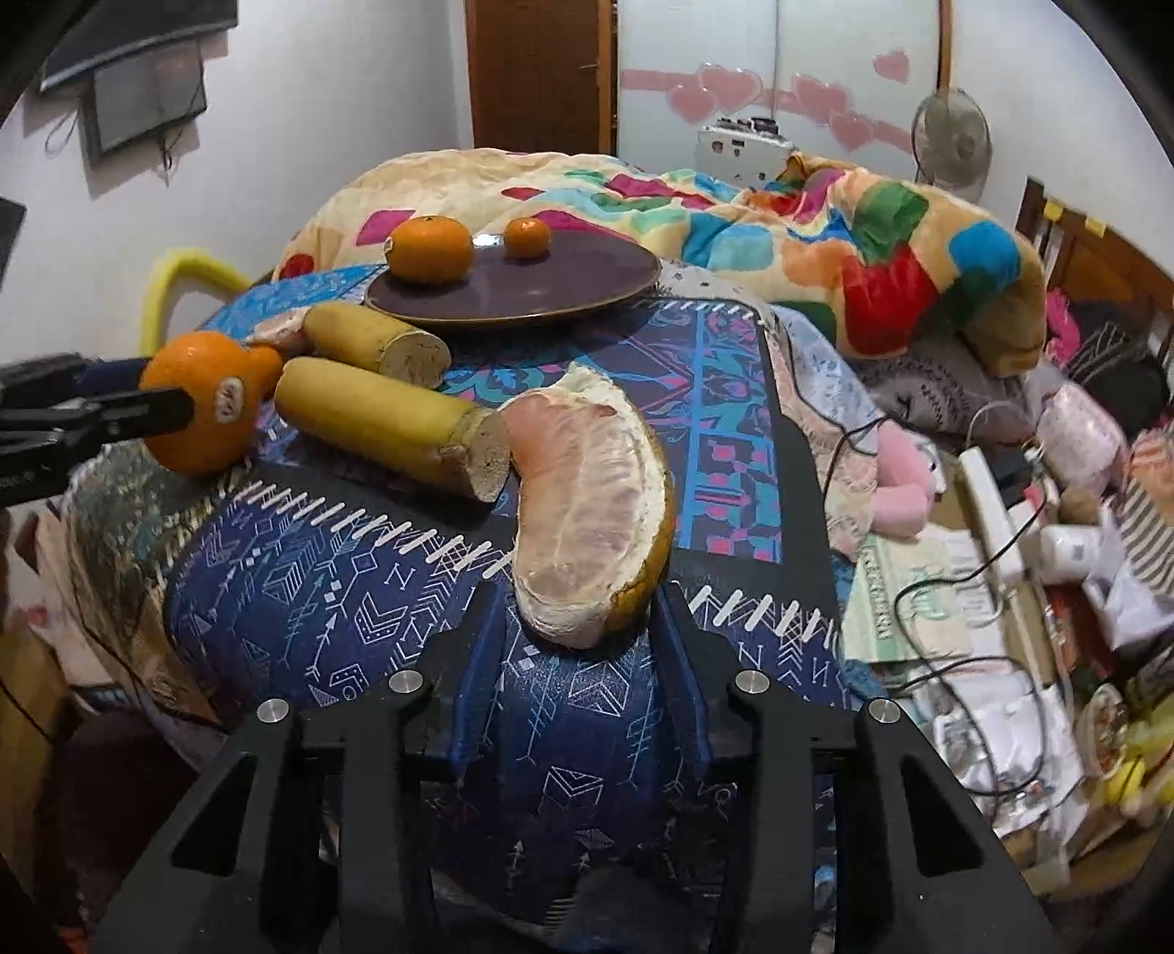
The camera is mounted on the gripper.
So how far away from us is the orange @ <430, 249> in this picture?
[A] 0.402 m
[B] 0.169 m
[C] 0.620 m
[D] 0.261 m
[D] 0.261 m
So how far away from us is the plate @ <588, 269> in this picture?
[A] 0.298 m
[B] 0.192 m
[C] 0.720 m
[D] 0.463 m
[A] 0.298 m
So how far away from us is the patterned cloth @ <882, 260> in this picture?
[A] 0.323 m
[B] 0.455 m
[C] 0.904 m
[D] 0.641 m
[B] 0.455 m
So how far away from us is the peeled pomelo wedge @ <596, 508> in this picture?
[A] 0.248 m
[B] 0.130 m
[B] 0.130 m
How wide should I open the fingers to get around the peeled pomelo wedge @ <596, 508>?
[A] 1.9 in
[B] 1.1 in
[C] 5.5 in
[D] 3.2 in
[A] 1.9 in
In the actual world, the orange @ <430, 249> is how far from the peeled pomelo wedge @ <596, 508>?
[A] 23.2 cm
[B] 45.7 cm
[A] 23.2 cm
